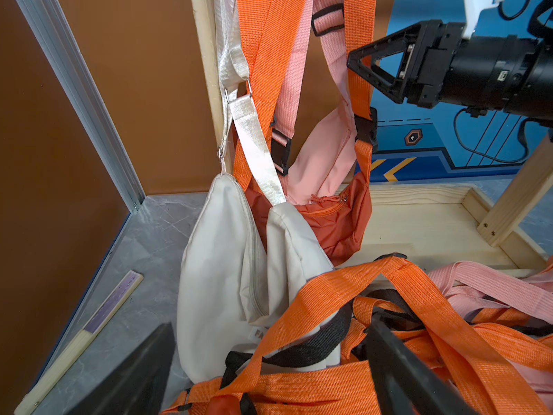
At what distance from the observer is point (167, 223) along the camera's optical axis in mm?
545

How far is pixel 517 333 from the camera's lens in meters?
0.28

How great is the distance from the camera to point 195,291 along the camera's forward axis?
298mm

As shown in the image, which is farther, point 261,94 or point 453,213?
point 453,213

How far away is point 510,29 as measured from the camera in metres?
0.47

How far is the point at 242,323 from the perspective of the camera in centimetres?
33.7

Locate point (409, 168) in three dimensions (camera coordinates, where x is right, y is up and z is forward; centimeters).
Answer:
(37.6, 10.5, 66.3)

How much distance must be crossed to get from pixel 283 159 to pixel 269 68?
12.2cm

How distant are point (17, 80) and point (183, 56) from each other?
0.26m

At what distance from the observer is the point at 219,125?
1.023 ft

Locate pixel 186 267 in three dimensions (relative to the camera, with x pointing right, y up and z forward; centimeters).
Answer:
(-11.5, -7.1, 29.4)

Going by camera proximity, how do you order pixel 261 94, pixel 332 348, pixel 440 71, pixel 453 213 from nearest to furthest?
pixel 440 71, pixel 332 348, pixel 261 94, pixel 453 213

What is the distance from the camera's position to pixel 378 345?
0.291 ft

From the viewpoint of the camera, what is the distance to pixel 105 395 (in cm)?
6.2

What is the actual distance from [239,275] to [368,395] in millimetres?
201

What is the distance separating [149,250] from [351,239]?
1.343 feet

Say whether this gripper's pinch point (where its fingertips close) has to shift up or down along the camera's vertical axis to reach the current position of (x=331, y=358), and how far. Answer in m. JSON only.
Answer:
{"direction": "down", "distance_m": 0.101}

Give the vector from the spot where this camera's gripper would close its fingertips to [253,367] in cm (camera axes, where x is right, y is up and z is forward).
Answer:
(-2.2, -9.9, 13.5)

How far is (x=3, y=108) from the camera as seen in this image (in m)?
0.33

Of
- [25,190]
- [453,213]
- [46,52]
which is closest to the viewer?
[25,190]

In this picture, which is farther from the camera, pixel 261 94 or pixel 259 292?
pixel 259 292

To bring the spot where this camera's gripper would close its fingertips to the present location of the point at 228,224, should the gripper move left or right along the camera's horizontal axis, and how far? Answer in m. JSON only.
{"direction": "left", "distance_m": 0.064}

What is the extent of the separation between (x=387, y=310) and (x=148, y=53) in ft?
1.91

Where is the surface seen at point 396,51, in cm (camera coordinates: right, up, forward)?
(12.2, 14.9, 23.7)

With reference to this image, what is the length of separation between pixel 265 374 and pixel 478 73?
367 mm

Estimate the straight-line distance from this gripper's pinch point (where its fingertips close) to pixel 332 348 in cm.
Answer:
18.7

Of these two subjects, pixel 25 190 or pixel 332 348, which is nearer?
pixel 332 348
